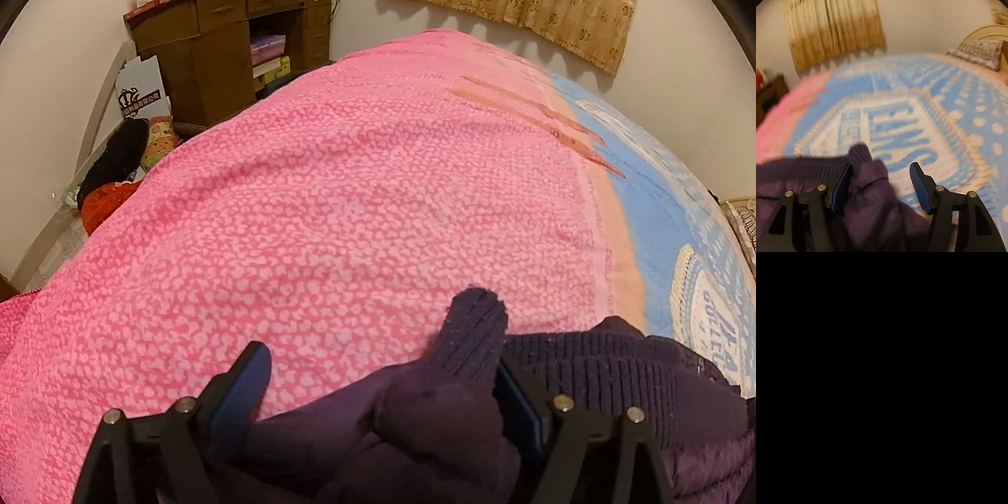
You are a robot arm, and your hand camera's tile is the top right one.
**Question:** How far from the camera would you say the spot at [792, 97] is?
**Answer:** 21.4 inches

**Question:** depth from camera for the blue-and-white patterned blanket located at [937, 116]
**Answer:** 8.8 inches

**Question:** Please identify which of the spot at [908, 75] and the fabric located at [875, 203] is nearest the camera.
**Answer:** The fabric located at [875, 203]

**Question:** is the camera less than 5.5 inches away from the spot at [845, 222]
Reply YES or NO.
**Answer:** YES

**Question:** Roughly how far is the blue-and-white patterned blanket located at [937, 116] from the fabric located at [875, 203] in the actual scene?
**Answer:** 7.9 inches

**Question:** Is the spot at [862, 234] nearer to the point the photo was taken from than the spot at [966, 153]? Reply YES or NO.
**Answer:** YES

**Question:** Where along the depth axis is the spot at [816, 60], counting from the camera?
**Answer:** 54.4 inches

